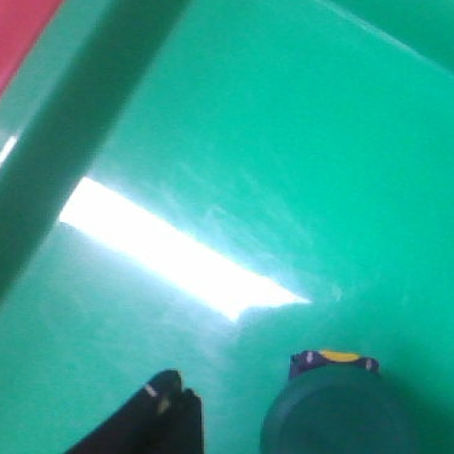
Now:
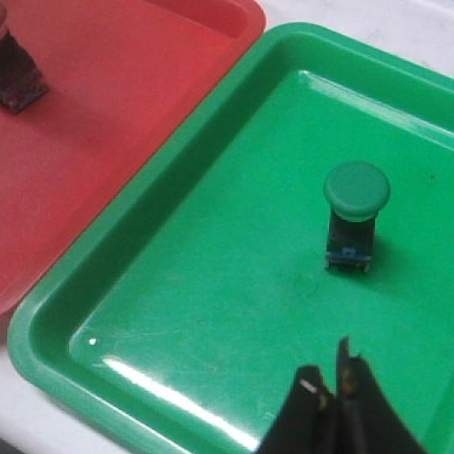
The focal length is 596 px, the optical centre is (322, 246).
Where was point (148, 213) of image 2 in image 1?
out of view
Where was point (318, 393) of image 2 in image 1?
on the gripper
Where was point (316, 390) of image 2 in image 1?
on the gripper
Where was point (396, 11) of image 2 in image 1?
out of view
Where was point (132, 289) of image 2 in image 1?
out of view
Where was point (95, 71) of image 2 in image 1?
out of view
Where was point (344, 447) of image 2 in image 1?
on the gripper
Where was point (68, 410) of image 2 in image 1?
out of view
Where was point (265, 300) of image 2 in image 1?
out of view
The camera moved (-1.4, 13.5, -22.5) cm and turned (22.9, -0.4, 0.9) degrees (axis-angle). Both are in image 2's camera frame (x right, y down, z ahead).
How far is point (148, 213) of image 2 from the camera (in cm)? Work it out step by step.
Same point in image 1: out of view, so can't triangulate
Estimated depth ≈ 39.5 cm
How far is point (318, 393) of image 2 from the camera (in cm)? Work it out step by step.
Same point in image 1: it moves with the camera, so can't triangulate
Estimated depth ≈ 9.8 cm
